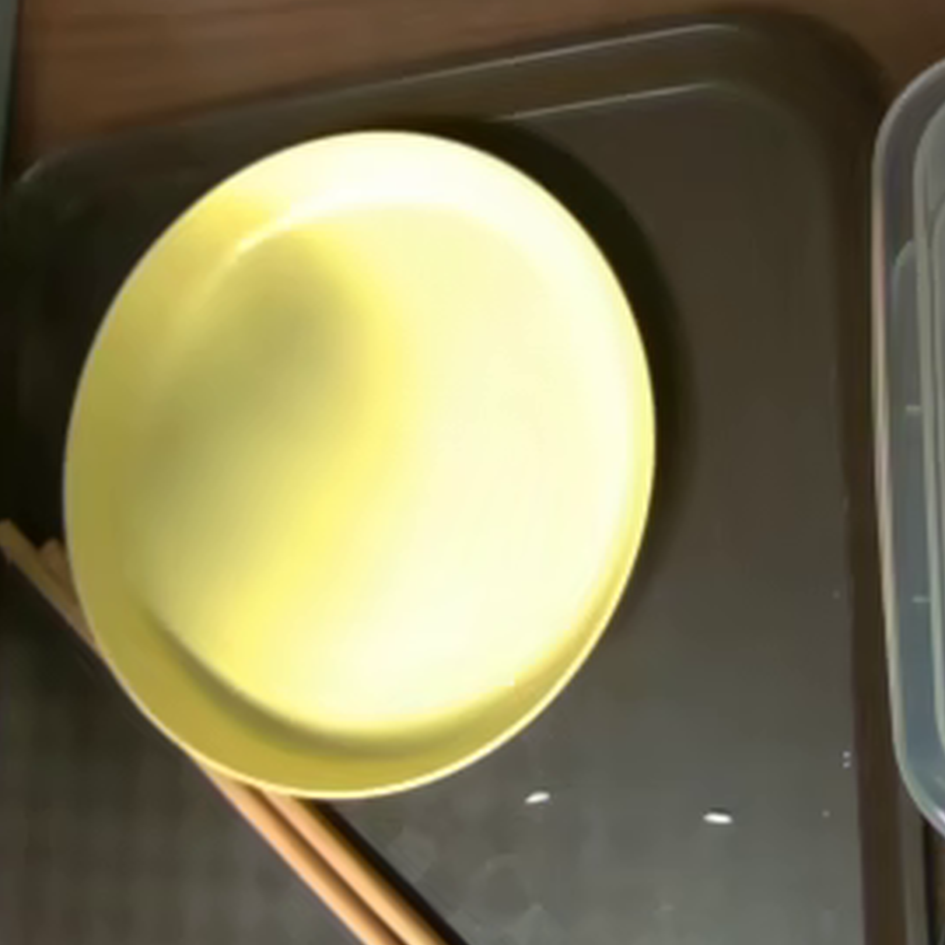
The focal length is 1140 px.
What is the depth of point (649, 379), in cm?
29.3
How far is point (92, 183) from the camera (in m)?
0.386
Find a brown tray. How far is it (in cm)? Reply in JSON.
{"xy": [666, 925], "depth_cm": 28.0}
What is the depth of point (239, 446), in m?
0.347
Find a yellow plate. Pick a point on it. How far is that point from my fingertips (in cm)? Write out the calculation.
Where the fingertips would meet: at (501, 832), depth ≈ 9.5 cm
Yellow plate: at (362, 449), depth ≈ 33.2 cm
Forward = object depth − fingertip depth = 33.2 − 9.5 = 23.7 cm
Right of the fingertips ≈ -4.1 cm
Down from the fingertips ≈ -2.5 cm
Straight-line distance = √(forward² + right² + down²) = √(23.7² + (-4.1)² + (-2.5)²) = 24.2 cm
